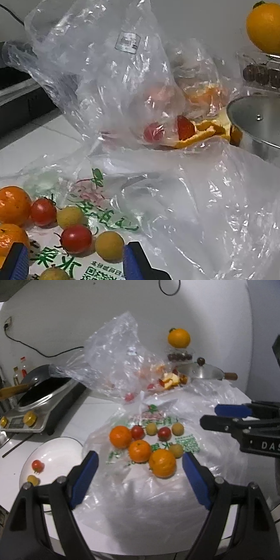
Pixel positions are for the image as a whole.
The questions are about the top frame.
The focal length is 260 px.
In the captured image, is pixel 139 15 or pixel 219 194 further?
pixel 139 15

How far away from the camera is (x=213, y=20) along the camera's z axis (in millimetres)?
511

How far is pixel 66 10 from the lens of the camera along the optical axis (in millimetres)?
323

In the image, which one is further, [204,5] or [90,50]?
[204,5]

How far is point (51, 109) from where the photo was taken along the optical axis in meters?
0.55

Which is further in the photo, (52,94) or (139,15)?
(52,94)

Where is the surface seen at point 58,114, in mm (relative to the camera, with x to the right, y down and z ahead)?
(-172, -56, 531)

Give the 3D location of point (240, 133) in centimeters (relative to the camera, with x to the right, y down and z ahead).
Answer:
(12.5, -1.1, 30.5)

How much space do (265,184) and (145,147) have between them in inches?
8.57

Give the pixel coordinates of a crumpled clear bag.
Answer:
(100, 65)

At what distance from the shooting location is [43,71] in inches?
18.10

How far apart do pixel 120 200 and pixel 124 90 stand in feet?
0.55

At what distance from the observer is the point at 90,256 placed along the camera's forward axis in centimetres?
21.1

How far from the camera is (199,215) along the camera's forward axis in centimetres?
16.7

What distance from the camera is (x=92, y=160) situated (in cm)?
27.0

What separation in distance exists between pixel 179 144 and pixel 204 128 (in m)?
0.06

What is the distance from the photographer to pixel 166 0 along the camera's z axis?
53.3 cm

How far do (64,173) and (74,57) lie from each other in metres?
0.17

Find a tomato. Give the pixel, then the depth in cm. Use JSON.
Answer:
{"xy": [76, 238], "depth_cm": 20.6}
